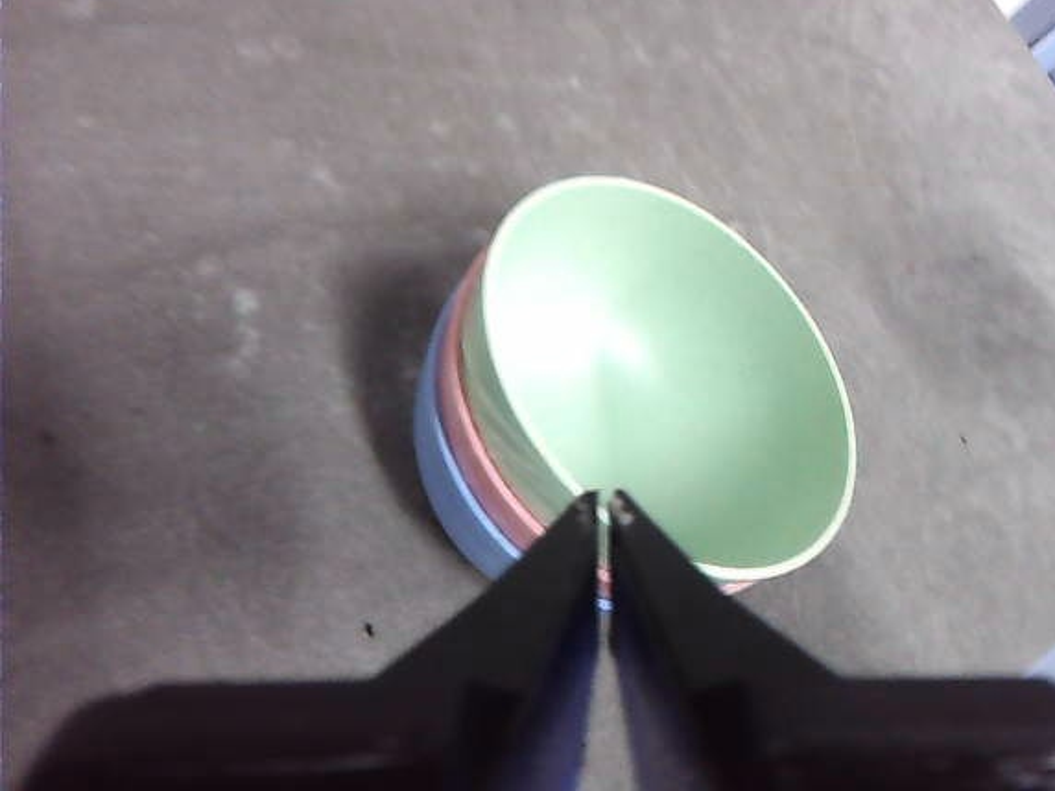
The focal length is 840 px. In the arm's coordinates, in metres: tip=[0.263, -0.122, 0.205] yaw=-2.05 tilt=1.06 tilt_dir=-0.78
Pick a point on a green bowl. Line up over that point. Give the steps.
Green bowl: pixel (666, 377)
Spot straight below the gripper: (323, 744)
Error right in the image ≈ 0.108 m
Error up in the image ≈ 0.148 m
Image right, in the arm's axes = (cos(yaw), sin(yaw)) = (cos(-2.05), sin(-2.05)) = (-0.461, -0.887)
Image up, in the arm's axes = (-sin(yaw), cos(yaw)) = (0.887, -0.461)
Move = error right · image right + error up · image up = 0.108 · (-0.461, -0.887) + 0.148 · (0.887, -0.461) = (0.081, -0.164) m
New position = tip + move = (0.263, -0.122) + (0.081, -0.164) = (0.344, -0.286) m
Distance to move = √(0.081² + (-0.164)²) = 0.183 m
Lined up before the move (within 0.02 m)? 0.183 ≥ 0.02, so no
